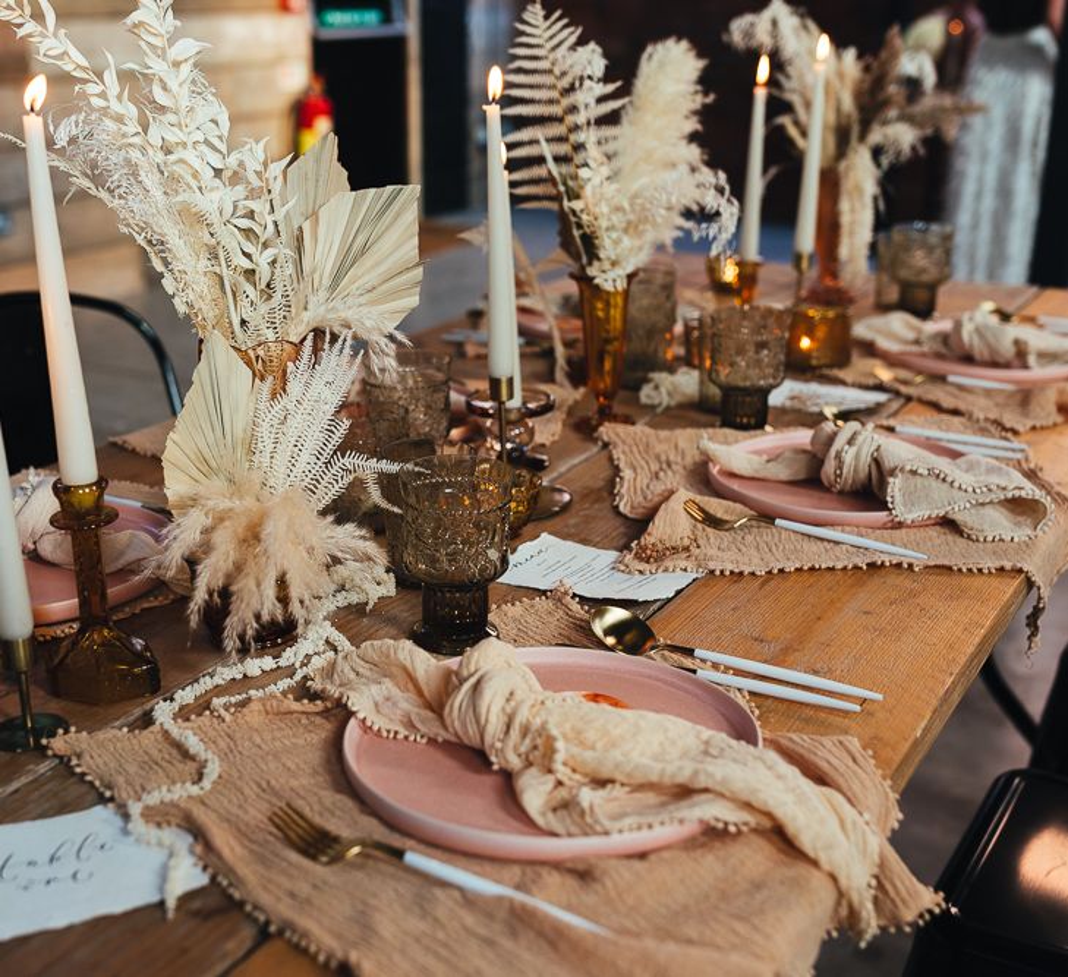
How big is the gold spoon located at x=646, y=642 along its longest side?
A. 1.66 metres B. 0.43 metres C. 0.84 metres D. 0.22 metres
D
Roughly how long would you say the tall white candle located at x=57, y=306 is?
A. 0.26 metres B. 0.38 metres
A
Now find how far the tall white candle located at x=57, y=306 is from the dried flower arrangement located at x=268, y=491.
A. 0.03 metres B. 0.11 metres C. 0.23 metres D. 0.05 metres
C
